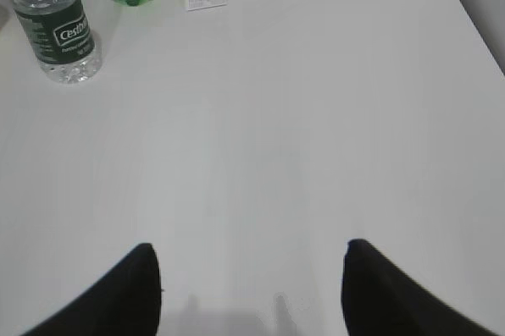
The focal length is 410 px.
Along the approach axis, how far is the cestbon ahead of the jaws in cm? Don't use digits. -> Thirty centimetres.
Where is the cestbon left-right relative to the gripper fingers, and how far in cm? Don't use digits. -> Left seventeen centimetres.
What is the up/down distance the TCP must travel in the tool frame to align with the cestbon in cm? Don't use digits. -> Up four centimetres.
